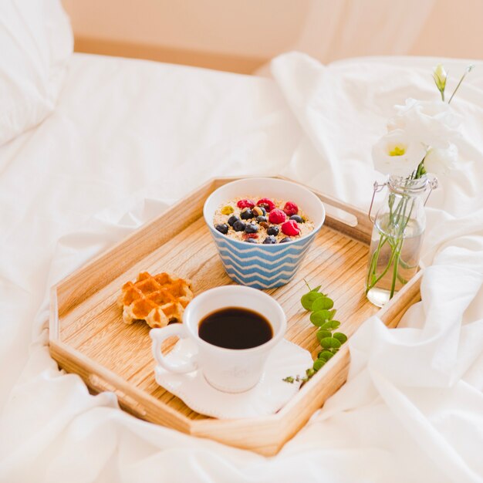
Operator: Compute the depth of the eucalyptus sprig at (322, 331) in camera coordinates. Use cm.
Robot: Its depth is about 94.3cm.
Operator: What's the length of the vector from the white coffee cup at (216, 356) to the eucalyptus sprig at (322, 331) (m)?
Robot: That's roughly 0.149m.
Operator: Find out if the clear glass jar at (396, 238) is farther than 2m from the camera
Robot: no
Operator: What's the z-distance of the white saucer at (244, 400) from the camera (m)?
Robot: That's 0.866m.
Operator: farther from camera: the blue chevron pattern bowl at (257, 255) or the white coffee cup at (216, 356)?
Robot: It's the blue chevron pattern bowl.
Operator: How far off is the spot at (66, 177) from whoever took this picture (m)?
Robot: Approximately 1.184m.
